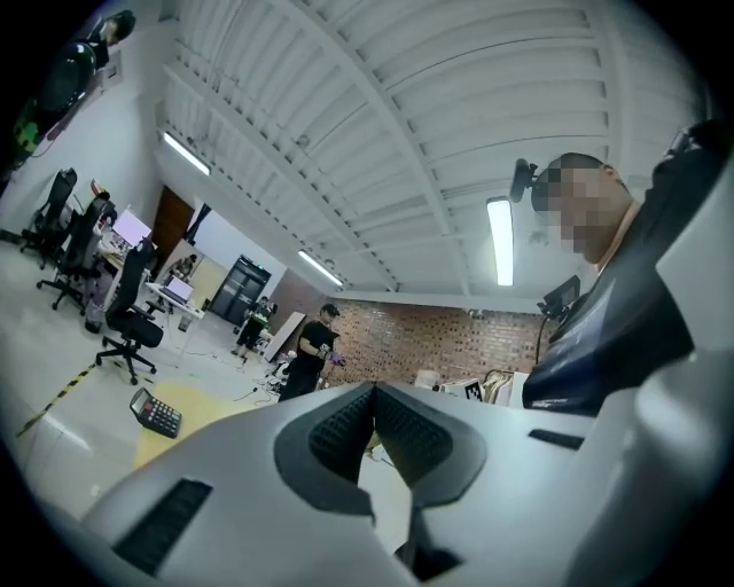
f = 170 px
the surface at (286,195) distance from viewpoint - 2.428 metres
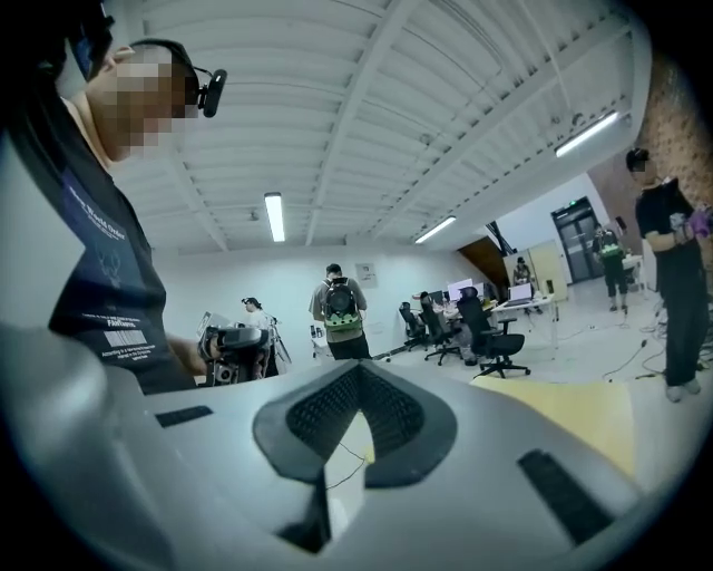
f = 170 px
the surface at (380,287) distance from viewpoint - 3.925 metres
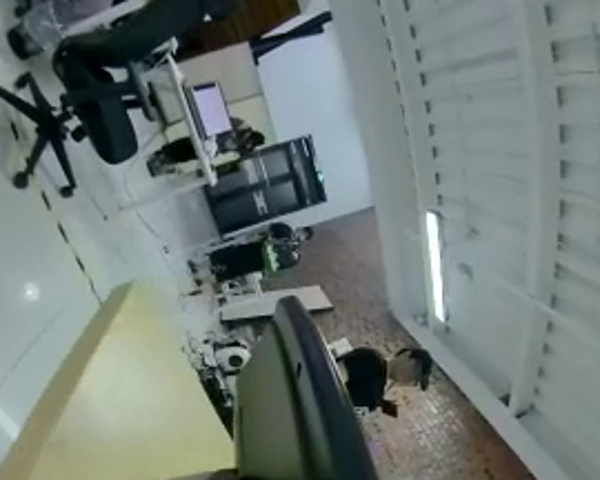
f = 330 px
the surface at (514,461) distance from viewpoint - 2.294 metres
